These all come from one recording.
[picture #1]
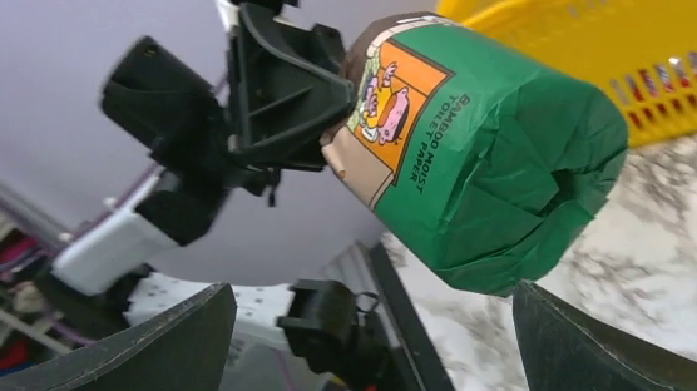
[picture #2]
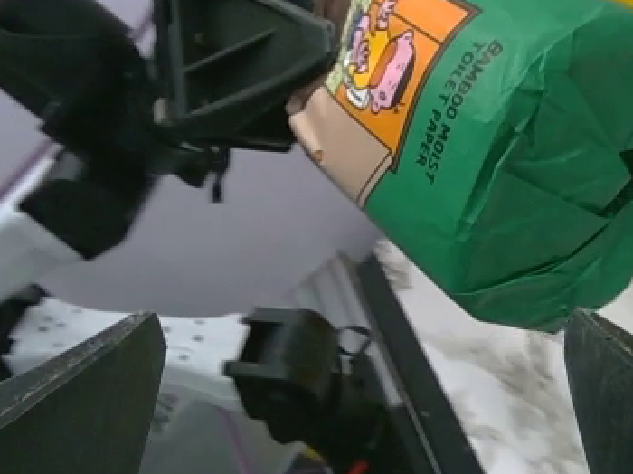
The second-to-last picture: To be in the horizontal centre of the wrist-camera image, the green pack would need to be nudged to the left.
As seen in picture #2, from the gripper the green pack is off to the right.
